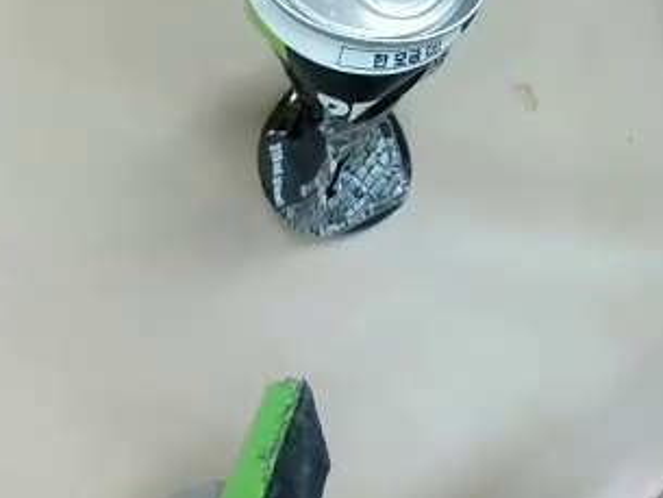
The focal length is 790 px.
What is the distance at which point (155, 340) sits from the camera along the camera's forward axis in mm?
266

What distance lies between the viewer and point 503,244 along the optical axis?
0.277 metres

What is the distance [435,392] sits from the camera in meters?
0.264

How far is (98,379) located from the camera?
262 millimetres

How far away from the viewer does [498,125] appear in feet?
0.941

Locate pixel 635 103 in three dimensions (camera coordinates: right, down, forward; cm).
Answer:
(12.0, -5.6, 29.1)

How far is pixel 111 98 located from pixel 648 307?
0.214m

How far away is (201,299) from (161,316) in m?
0.015

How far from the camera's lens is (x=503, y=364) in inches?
10.51

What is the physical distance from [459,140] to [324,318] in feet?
0.269

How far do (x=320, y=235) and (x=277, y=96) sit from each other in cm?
5.6

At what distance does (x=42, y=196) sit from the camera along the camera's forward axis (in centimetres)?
27.6

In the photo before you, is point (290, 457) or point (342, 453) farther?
point (342, 453)

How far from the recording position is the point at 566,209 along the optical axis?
0.280 metres

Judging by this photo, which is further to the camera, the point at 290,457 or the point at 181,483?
the point at 181,483

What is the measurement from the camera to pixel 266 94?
0.288 meters

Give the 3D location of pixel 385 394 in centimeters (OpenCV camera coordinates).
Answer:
(1.8, 5.0, 26.4)

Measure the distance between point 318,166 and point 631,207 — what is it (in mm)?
121

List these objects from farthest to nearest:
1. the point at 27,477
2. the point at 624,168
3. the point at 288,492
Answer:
the point at 624,168, the point at 27,477, the point at 288,492

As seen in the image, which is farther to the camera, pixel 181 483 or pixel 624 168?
pixel 624 168

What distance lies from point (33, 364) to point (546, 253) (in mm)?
186

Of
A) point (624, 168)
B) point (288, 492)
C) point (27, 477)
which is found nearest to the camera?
point (288, 492)

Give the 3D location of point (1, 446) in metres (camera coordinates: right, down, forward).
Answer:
(-0.116, 0.071, 0.256)
